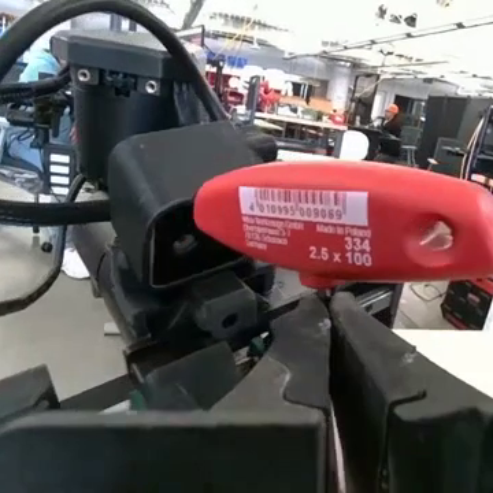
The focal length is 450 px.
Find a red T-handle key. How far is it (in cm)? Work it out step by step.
Position in the image: (341, 219)
Edges: (353, 162), (353, 280)
Apparent span = 280 - 162 = 118 px
Actual span: about 2.5 cm
Depth = focal length * actual span / apparent span = 450 * 2.5 / 118 = 9.5 cm
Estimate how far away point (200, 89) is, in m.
0.194
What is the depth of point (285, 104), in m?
5.278
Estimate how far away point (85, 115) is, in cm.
19.3
